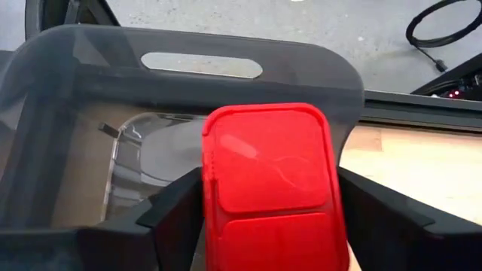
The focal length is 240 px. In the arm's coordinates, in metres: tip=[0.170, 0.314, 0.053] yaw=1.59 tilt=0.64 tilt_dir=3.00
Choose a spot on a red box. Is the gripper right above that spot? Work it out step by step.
Red box: pixel (269, 181)
Spot straight below the gripper: (265, 180)
Error right in the picture ≈ -0.005 m
Error up in the picture ≈ -0.003 m
Picture right, in the arm's axes = (cos(yaw), sin(yaw)) = (cos(1.59), sin(1.59)) = (-0.019, 1.000)
Picture up, in the arm's axes = (-sin(yaw), cos(yaw)) = (-1.000, -0.019)
Move = error right * picture right + error up * picture up = -0.005 * (-0.019, 1.000) + (-0.003) * (-1.000, -0.019) = (0.003, -0.005) m
Goal = tip + move = (0.170, 0.314) + (0.003, -0.005) = (0.173, 0.309) m
Length of the move = sqrt(0.003^2 + (-0.005)^2) = 0.006 m
Lined up (within 0.02 m)? 0.006 < 0.02, so yes
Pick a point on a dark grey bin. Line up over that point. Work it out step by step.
Dark grey bin: pixel (75, 98)
Spot straight below the gripper: (265, 180)
Error right in the picture ≈ -0.113 m
Error up in the picture ≈ 0.055 m
Picture right, in the arm's axes = (cos(yaw), sin(yaw)) = (cos(1.59), sin(1.59)) = (-0.019, 1.000)
Picture up, in the arm's axes = (-sin(yaw), cos(yaw)) = (-1.000, -0.019)
Move = error right * picture right + error up * picture up = -0.113 * (-0.019, 1.000) + 0.055 * (-1.000, -0.019) = (-0.053, -0.114) m
Goal = tip + move = (0.170, 0.314) + (-0.053, -0.114) = (0.117, 0.200) m
Length of the move = sqrt((-0.053)^2 + (-0.114)^2) = 0.126 m
Lined up before the move (within 0.02 m)? 0.126 >= 0.02, so no
